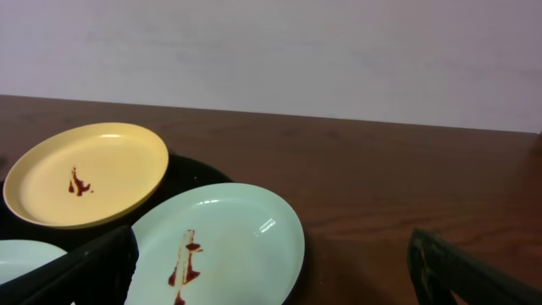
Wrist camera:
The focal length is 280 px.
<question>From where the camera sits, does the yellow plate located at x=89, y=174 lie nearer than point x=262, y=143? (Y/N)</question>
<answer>Y</answer>
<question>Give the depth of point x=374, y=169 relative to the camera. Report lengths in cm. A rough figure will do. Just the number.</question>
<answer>45</answer>
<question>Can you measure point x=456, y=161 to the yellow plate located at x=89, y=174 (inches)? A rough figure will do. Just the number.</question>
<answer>23</answer>
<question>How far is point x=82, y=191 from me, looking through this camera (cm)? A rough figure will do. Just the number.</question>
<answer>34</answer>
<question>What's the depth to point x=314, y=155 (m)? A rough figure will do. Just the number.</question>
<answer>0.48</answer>
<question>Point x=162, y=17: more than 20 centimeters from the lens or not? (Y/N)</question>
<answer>Y</answer>
